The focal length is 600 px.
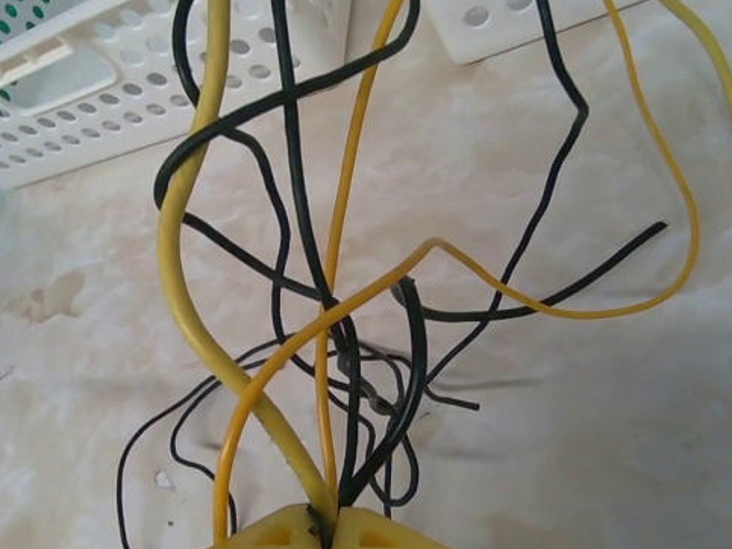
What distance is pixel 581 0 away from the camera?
211 mm

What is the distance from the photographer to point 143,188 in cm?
29.5

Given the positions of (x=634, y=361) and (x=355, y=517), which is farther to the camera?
(x=634, y=361)

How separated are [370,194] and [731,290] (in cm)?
12.1

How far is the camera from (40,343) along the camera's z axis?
278mm

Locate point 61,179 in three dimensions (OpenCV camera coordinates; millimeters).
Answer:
(-176, -55, 336)

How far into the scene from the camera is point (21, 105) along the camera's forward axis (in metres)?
0.37

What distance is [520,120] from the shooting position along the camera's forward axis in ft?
0.71

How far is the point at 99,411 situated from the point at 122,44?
5.91 inches

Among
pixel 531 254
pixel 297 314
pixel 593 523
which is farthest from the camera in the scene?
pixel 297 314

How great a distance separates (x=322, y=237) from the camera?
0.23 metres

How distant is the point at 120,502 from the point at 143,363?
0.06 metres

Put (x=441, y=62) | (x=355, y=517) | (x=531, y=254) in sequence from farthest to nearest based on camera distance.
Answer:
(x=441, y=62)
(x=531, y=254)
(x=355, y=517)

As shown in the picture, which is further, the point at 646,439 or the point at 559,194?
the point at 559,194

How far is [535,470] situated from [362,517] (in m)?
0.09

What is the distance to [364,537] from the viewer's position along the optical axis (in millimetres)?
78

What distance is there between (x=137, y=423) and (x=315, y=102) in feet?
0.51

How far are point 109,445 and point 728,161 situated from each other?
23.4 centimetres

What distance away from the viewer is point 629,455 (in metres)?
0.15

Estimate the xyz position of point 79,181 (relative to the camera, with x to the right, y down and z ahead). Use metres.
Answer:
(-0.160, -0.052, 0.326)

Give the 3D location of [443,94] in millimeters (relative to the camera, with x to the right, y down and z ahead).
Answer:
(29, -69, 236)

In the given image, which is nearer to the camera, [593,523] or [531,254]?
[593,523]

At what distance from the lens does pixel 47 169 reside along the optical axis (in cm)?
32.8
